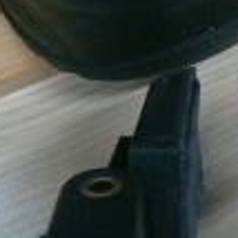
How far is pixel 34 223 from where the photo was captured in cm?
13.7

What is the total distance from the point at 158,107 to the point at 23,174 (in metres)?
0.065

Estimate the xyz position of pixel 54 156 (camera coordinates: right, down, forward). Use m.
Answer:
(-0.017, 0.011, 0.143)

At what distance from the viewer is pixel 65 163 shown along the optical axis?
0.142 metres

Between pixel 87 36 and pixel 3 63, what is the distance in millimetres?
39

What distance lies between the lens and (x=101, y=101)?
147mm

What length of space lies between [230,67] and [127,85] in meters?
0.032

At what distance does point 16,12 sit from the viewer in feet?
0.430

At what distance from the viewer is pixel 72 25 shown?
0.373 ft

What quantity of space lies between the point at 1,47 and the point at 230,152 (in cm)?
7.2

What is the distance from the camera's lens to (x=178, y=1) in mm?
104

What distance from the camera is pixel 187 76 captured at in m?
0.119

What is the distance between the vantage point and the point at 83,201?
0.237 feet

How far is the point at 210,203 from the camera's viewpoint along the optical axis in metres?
0.133

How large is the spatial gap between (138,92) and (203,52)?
32 mm

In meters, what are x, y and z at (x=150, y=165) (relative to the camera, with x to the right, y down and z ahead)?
(0.005, 0.007, 0.077)

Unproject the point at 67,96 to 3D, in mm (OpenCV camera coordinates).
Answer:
(-14, -7, 149)
